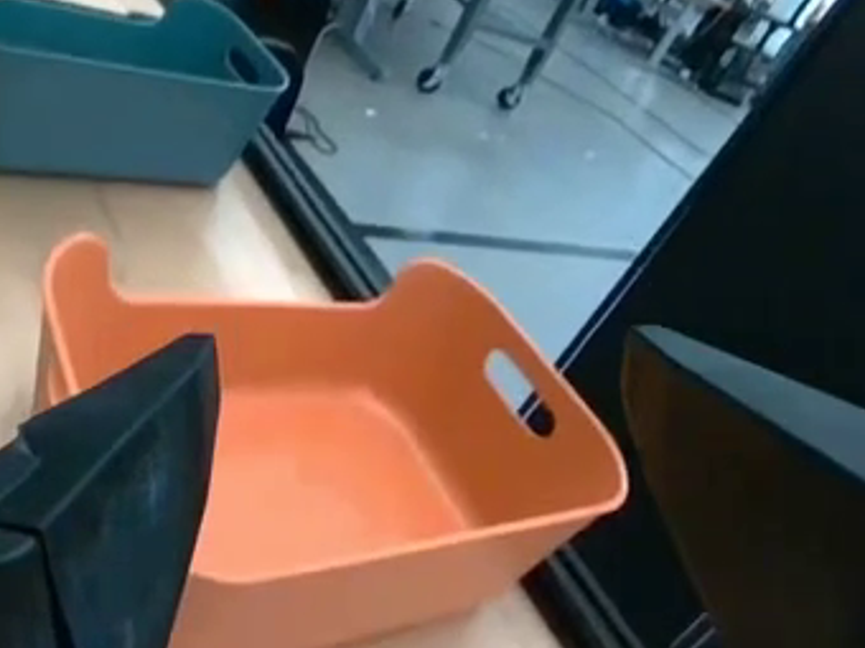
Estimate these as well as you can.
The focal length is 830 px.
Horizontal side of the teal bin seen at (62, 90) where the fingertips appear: right
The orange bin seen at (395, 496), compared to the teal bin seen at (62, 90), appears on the right side in the image.
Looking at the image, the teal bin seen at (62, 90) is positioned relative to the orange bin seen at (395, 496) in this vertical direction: up.
